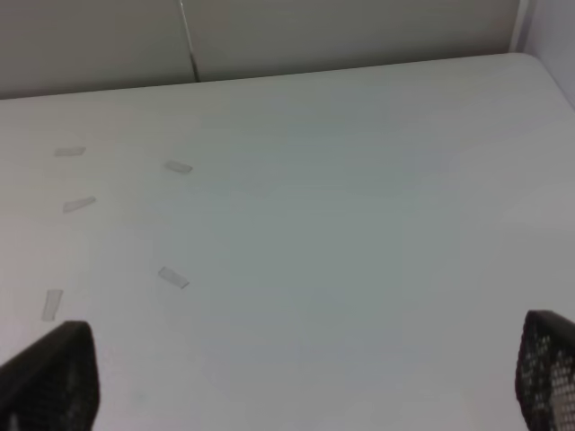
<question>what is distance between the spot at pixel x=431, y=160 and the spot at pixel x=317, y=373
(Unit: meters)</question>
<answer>0.261 meters</answer>
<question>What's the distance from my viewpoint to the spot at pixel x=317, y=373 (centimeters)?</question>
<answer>41.0 centimeters</answer>
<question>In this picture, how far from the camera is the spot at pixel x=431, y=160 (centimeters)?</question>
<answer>56.0 centimeters</answer>
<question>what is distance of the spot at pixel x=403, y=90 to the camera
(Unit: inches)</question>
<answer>25.4 inches</answer>
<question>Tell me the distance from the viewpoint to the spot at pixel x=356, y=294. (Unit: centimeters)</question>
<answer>45.6 centimeters</answer>
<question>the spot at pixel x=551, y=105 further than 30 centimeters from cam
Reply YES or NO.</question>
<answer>YES</answer>
